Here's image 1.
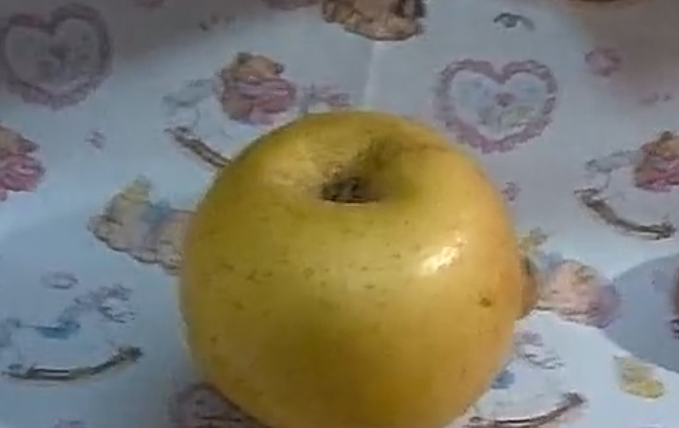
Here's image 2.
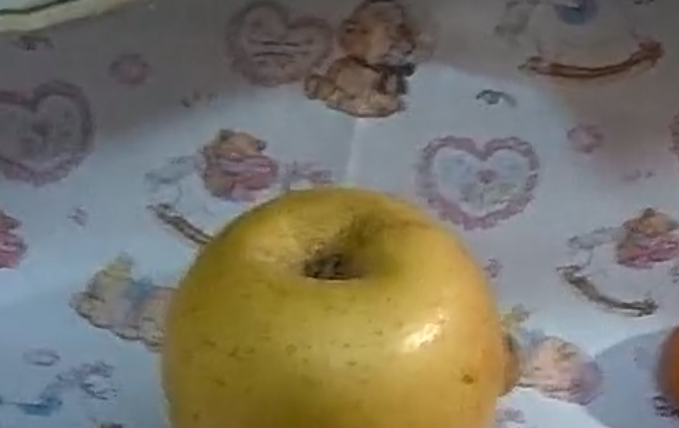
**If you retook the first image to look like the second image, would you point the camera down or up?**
up

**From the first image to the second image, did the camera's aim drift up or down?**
up

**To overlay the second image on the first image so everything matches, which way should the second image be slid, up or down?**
up

